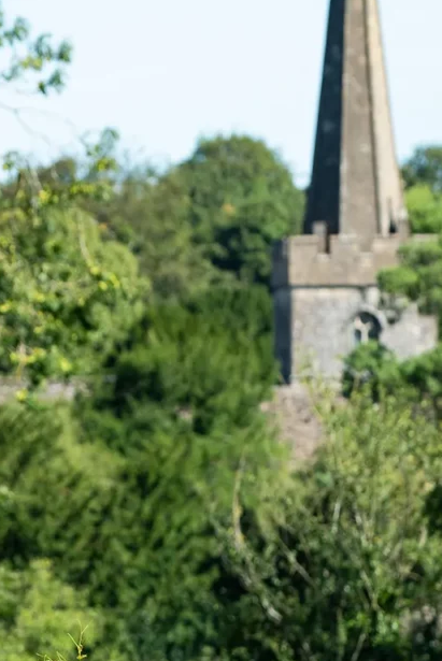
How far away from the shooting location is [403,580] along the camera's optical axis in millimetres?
47027

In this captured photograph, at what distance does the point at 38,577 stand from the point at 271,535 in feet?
36.9

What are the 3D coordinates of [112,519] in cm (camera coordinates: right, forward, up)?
(-210, 6664, -366)

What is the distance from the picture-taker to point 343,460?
4929cm

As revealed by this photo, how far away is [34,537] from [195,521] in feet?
17.7

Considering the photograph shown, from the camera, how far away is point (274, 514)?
49872 millimetres

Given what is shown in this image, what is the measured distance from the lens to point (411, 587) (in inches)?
1805

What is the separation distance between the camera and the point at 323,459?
50322mm

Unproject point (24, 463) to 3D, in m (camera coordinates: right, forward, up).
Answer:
(-3.71, 64.94, -2.51)

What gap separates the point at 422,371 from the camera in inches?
3106

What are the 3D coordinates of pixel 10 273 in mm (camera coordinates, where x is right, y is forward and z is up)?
(-2170, 35594, 586)

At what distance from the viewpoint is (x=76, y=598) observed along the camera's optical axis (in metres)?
60.5

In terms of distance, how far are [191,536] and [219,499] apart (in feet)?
8.16

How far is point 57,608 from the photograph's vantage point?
60628 millimetres

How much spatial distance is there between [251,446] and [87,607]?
16259mm

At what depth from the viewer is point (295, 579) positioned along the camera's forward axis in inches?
1937
